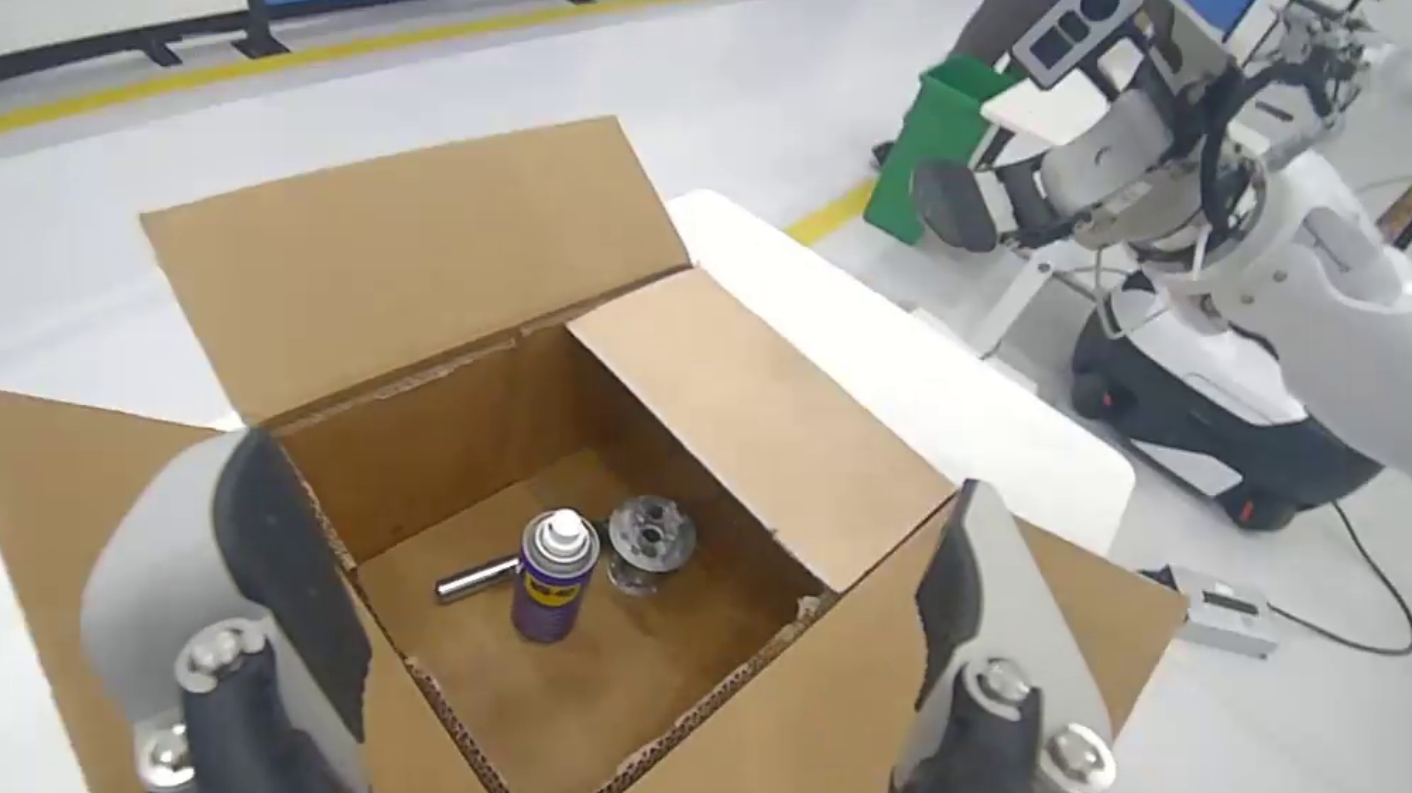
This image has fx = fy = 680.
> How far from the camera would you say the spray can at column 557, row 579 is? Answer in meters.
0.377 m.
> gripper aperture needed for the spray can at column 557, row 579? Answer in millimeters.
42 mm.
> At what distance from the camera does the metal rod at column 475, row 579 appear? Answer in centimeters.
46.0 cm.
